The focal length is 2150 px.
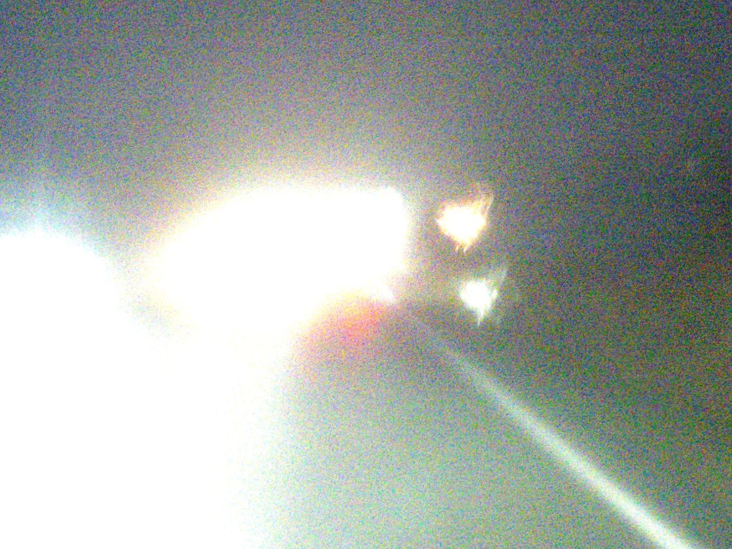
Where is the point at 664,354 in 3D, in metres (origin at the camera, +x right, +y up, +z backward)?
(4.54, -1.21, -32.79)

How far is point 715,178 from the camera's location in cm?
3762

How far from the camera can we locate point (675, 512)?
39.1 feet

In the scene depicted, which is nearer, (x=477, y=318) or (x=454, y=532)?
(x=454, y=532)

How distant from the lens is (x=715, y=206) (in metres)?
37.9

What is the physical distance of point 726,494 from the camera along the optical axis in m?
14.1

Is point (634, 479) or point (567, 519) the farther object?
point (634, 479)

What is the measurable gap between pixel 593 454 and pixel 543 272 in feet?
90.9

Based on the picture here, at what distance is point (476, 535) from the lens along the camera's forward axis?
446 inches

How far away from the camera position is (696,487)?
46.2 ft

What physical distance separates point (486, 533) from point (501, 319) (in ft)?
106

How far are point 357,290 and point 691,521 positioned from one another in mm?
43141

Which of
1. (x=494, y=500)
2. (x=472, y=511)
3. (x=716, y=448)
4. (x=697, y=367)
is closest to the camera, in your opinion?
(x=472, y=511)

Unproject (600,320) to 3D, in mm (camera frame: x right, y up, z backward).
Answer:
(4489, -863, -41295)

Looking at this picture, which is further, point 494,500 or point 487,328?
point 487,328

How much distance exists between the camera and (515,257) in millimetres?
43574

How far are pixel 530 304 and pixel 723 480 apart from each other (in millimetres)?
28997

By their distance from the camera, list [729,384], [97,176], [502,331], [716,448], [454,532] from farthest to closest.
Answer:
[97,176] → [502,331] → [729,384] → [716,448] → [454,532]

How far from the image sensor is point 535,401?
2114 cm

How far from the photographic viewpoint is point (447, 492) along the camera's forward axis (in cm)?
1350

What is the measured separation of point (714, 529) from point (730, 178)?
26883 mm

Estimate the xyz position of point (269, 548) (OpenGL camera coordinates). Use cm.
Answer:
(-47, -133, -1054)

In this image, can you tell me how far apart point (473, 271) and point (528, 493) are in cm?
3053
